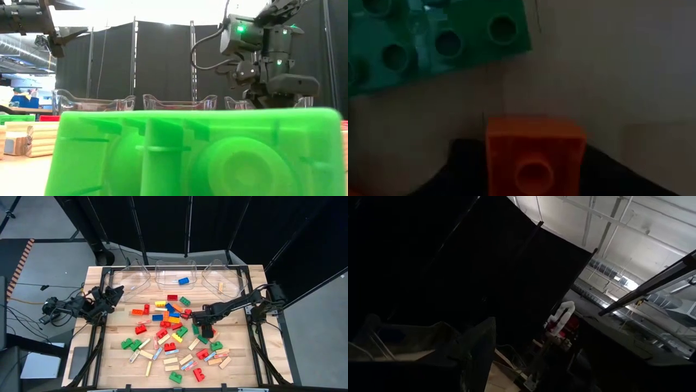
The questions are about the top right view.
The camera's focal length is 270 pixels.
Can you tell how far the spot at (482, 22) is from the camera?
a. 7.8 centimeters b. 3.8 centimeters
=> a
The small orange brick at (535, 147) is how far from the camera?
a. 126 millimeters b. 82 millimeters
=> b
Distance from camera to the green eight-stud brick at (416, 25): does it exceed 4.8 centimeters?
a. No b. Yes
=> b
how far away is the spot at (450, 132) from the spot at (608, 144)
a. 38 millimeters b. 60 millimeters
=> b
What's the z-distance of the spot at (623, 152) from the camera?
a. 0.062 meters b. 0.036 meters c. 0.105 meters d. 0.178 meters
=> c
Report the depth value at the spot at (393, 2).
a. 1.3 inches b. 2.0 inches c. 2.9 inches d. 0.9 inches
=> c
